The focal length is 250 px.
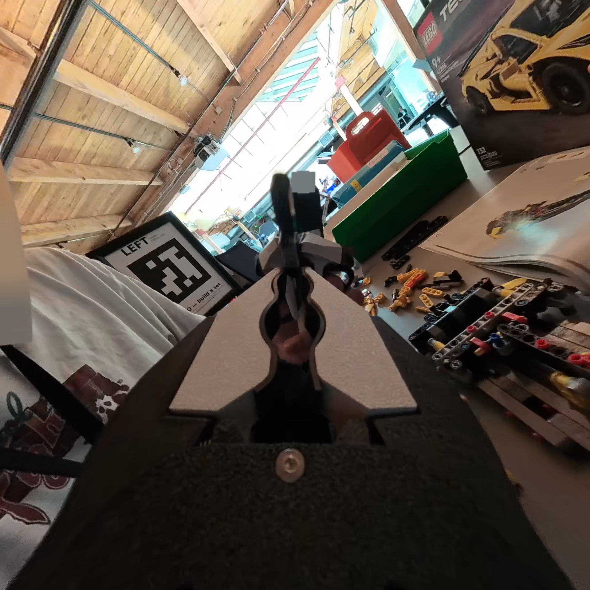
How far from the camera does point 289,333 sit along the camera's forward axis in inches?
9.15

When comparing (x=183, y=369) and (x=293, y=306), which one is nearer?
(x=183, y=369)

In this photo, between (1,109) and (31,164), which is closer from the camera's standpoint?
(1,109)

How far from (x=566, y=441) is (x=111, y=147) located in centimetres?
525.0

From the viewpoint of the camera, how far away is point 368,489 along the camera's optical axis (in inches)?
1.81

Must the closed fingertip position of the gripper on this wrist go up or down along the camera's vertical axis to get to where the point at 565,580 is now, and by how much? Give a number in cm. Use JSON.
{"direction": "down", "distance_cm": 6.1}

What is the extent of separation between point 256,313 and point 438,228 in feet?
1.41

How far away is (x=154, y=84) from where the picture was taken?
3.46 meters

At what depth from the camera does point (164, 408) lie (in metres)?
0.06

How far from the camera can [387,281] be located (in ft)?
1.27

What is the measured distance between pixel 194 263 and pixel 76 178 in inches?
160.90

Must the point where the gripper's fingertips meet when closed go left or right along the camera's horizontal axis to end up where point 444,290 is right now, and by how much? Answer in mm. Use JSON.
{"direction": "right", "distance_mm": 173}

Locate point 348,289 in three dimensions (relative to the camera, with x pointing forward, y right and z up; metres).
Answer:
(0.210, 0.046, 0.004)

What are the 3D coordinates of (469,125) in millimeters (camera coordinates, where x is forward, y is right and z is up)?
(416, 294, 284)

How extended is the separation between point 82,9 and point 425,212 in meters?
3.09

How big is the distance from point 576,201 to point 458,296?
5.44 inches

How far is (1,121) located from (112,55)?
132.2cm

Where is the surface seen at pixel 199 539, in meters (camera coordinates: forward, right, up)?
(0.041, -0.016, -0.040)

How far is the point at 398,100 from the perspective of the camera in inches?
195.06

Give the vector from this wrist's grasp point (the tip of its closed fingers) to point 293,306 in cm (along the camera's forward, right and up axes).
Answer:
(1.3, 0.0, -2.3)

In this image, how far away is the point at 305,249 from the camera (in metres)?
0.14

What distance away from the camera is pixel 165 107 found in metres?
3.93

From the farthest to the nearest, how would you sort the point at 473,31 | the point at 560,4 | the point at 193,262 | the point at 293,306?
the point at 193,262 > the point at 473,31 > the point at 560,4 > the point at 293,306

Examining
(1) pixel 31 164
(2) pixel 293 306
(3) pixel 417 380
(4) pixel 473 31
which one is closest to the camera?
(3) pixel 417 380

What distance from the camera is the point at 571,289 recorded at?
0.592 feet

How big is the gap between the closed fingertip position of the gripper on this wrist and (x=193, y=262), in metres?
0.64
